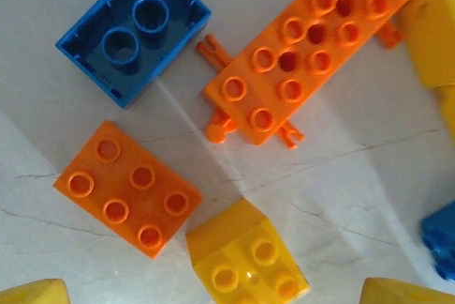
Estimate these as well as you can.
To drag a selection box from the center of the yellow brick at (x=242, y=261) to the center of the orange brick at (x=113, y=179) in top-origin pixel coordinates, would the y displacement be negative or positive?
Answer: Negative
To shift a digital zoom from framing the yellow brick at (x=242, y=261) to framing the orange brick at (x=113, y=179), which horizontal direction must the view pan in the image, right or left?
Answer: Left
If a scanner moves across this frame left to right, which of the yellow brick at (x=242, y=261) or the blue brick at (x=148, y=15) gets scanned earlier?
Answer: The blue brick
Is there more horizontal room between the blue brick at (x=148, y=15) and the left edge of the photo than between it and the right edge?
Answer: No
